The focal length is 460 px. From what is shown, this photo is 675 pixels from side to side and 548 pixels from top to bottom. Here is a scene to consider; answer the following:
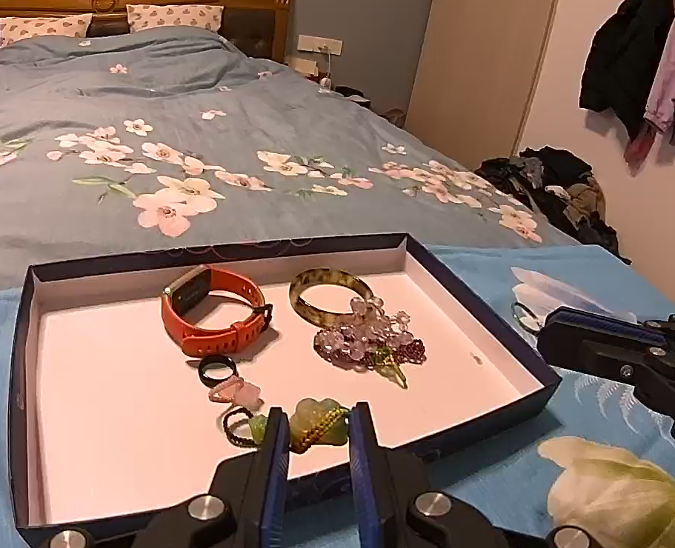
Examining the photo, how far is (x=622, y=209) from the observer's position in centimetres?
153.0

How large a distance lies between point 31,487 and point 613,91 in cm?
181.5

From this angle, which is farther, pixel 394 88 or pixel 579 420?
pixel 394 88

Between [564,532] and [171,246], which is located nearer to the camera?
[564,532]

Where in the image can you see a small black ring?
(216, 371)

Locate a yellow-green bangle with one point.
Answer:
(331, 295)

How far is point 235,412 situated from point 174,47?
70.65 inches

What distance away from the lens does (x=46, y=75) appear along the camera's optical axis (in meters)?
1.19

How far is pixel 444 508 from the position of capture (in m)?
0.08

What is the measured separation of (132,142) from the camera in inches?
28.65

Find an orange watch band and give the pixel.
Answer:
[213,310]

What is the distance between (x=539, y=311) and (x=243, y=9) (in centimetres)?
207.5

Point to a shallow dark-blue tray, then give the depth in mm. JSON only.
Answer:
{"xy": [473, 329], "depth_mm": 325}

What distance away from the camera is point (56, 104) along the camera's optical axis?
31.63 inches

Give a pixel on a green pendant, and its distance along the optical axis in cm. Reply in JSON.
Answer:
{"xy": [315, 417], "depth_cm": 12.4}

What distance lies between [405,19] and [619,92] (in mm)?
1451

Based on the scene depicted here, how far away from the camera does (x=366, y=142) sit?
1100 millimetres

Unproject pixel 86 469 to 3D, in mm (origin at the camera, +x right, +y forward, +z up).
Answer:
(-118, 176, -90)

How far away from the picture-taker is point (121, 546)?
0.07m

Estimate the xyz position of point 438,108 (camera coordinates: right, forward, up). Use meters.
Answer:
(0.577, 2.443, 0.945)

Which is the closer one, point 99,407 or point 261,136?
point 99,407

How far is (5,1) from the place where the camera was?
136.6cm
